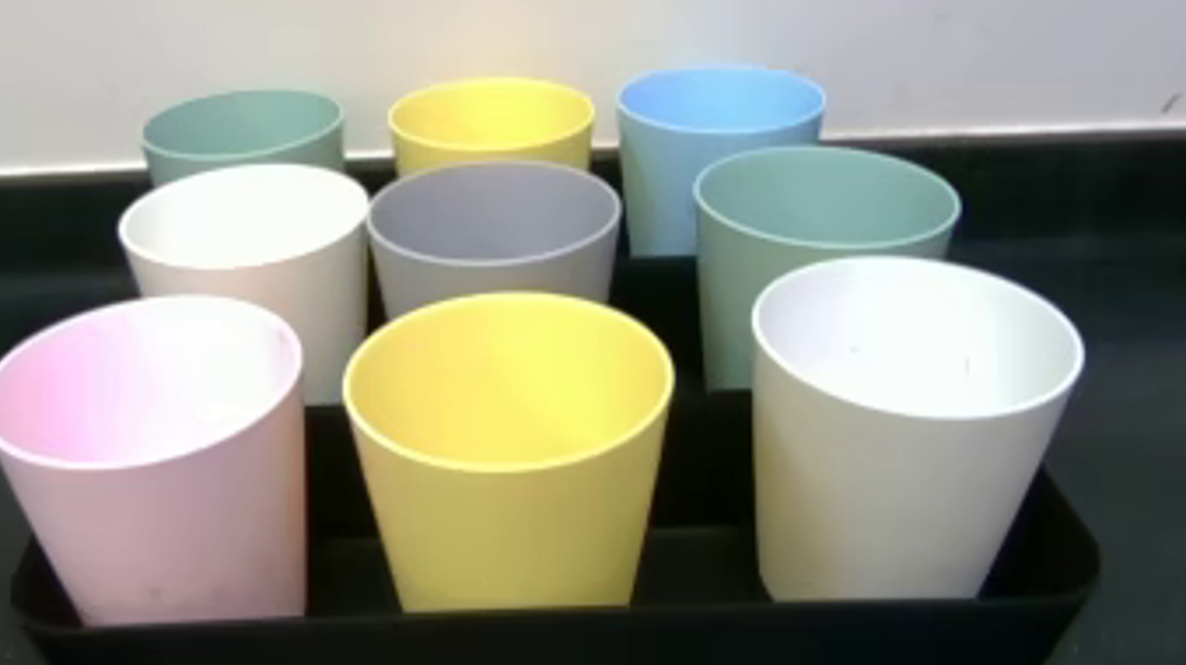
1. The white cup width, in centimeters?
The white cup is approximately 6.4 cm in width.
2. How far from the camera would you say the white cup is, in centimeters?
The white cup has a depth from the camera of 23.9 cm.
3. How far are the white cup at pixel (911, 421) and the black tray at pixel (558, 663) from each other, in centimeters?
Straight-line distance, the white cup to the black tray: 9.6 cm.
